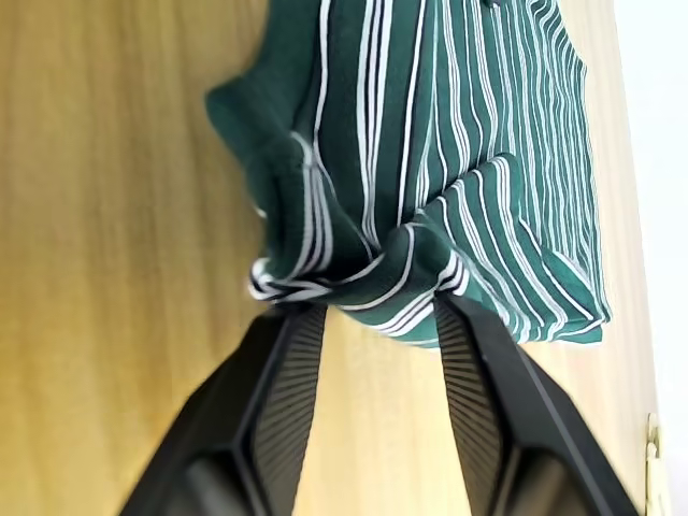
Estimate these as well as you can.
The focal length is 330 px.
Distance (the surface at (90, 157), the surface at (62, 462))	70 mm
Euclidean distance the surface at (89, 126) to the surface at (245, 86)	41 mm
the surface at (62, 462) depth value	71 mm
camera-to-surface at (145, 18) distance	86 mm
